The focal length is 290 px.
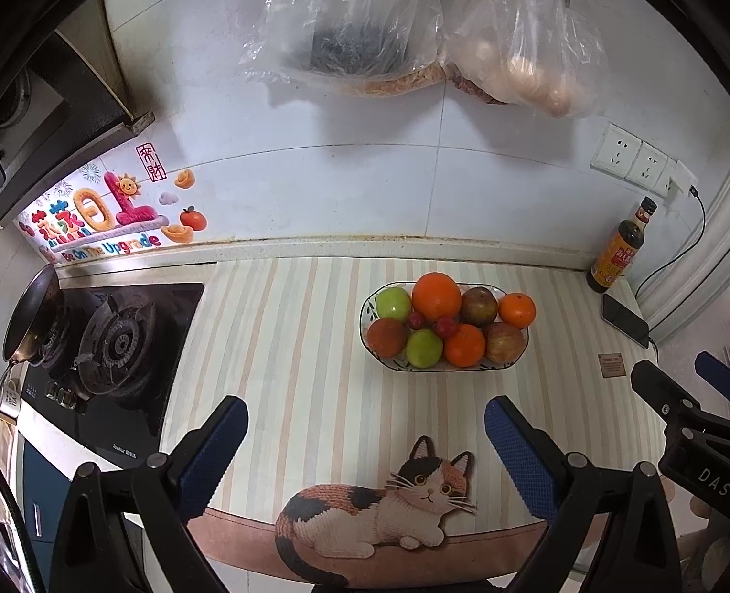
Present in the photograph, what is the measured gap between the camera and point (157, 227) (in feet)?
1.66

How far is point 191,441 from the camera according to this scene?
0.08m

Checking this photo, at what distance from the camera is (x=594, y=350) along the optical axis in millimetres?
426

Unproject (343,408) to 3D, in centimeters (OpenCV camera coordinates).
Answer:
(-3.1, 16.2, 40.0)

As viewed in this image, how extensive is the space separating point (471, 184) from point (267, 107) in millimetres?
325

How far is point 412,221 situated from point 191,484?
0.49m

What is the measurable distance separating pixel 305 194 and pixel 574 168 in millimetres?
450

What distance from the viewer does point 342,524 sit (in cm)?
30.2

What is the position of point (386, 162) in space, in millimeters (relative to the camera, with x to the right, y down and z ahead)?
(31, -199, 403)

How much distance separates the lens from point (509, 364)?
15.63 inches

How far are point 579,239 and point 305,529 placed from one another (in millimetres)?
709

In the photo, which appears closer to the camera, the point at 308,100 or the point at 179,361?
the point at 308,100

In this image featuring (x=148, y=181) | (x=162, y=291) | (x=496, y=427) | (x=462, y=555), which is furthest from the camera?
(x=162, y=291)

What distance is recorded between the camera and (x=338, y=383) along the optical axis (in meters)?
0.42

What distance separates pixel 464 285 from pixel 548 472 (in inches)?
17.53

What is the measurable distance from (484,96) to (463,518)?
538mm

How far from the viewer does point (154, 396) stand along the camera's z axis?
1.318 ft

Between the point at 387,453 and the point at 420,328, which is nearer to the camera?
the point at 387,453

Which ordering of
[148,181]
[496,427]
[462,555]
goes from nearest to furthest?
[496,427], [462,555], [148,181]

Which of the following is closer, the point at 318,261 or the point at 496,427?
the point at 496,427

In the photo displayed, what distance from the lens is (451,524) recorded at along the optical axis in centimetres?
29.4

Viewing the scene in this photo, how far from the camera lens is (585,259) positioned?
0.51m

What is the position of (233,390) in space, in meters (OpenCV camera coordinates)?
(-0.210, 0.147, 0.416)
